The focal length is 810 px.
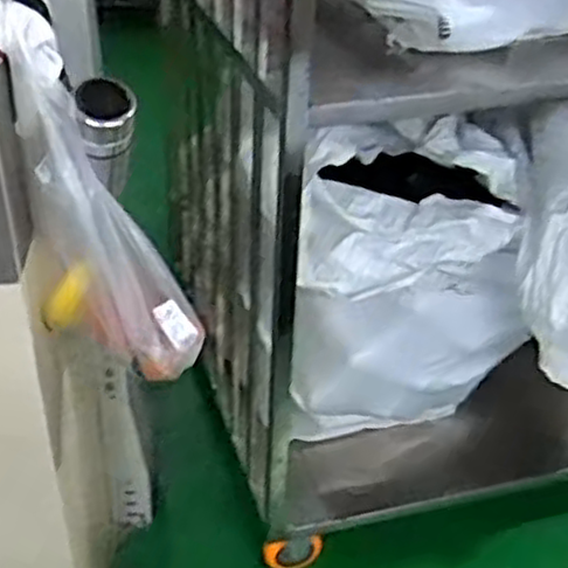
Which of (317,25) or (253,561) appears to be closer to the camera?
(317,25)

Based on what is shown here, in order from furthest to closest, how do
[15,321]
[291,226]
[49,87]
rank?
[291,226] → [15,321] → [49,87]

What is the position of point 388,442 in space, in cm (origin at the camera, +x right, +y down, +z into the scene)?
(18.5, 28.3, 147.3)

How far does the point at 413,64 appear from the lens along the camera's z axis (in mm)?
1061

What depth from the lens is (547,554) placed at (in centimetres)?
133.1

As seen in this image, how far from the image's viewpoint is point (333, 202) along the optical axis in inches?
45.06

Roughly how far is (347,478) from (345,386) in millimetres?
341

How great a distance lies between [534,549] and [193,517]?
570 mm

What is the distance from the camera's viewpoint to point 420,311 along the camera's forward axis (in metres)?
1.155

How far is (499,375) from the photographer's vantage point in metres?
1.465

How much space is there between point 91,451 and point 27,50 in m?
0.792

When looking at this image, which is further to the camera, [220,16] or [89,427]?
[89,427]

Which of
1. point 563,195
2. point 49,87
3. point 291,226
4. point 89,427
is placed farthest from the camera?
point 89,427

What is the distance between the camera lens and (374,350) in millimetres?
1157

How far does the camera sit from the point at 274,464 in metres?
1.393

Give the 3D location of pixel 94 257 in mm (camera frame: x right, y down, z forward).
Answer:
(-190, -26, 800)

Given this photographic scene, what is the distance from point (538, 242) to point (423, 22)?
32.0 cm

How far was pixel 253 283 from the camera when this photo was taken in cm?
143.9

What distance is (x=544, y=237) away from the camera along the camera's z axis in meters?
1.081

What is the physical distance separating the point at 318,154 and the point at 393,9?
21.0cm

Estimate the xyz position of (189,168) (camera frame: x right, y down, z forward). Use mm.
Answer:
(-185, -225, 1573)

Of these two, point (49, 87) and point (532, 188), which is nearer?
point (49, 87)

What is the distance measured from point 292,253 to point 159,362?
26.6 centimetres
